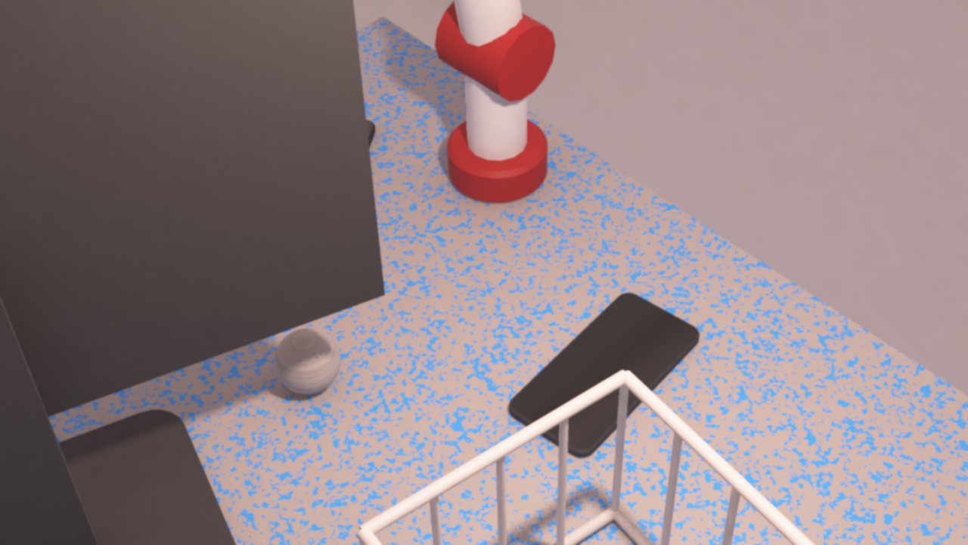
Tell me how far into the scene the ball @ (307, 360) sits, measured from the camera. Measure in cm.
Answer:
The range from the camera to the ball @ (307, 360) is 98.0 cm.
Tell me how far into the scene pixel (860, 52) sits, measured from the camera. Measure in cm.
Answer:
The range from the camera to pixel (860, 52) is 251.2 cm.
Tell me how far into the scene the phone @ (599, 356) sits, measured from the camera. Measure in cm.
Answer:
The range from the camera to the phone @ (599, 356) is 102.1 cm.
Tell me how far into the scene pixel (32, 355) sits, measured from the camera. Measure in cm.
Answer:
The range from the camera to pixel (32, 355) is 79.4 cm.
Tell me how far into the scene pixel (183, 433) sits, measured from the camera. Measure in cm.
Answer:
The range from the camera to pixel (183, 433) is 97.7 cm.
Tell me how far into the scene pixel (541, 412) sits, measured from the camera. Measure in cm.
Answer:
The range from the camera to pixel (541, 412) is 98.5 cm.
